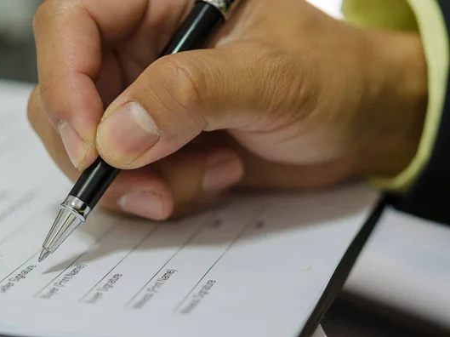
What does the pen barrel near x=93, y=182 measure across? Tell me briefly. The breadth of the pen barrel near x=93, y=182 is about 1.0 cm.
